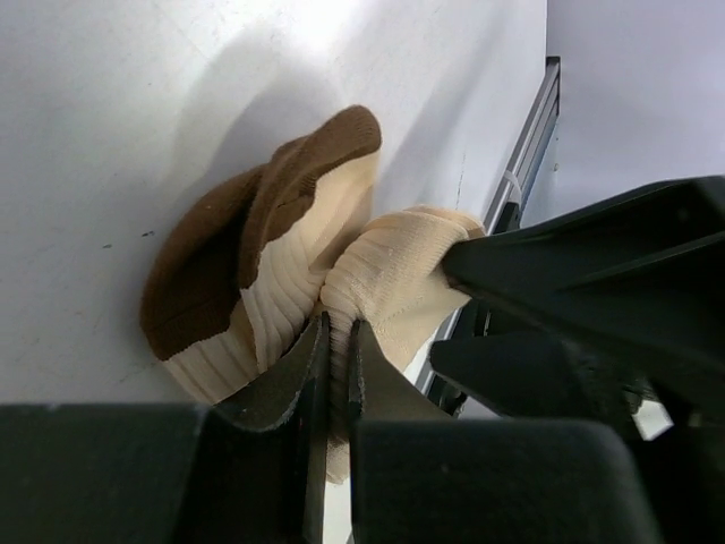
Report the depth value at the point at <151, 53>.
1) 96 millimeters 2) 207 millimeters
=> 1
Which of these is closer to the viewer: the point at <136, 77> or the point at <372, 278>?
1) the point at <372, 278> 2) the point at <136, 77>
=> 2
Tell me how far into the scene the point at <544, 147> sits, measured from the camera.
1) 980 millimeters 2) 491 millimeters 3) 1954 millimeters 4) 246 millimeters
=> 2
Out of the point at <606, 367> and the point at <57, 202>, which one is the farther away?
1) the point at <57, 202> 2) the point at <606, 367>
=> 2
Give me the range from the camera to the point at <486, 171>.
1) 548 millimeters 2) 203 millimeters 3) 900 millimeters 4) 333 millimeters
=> 4
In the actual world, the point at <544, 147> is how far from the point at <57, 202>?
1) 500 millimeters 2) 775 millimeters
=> 1
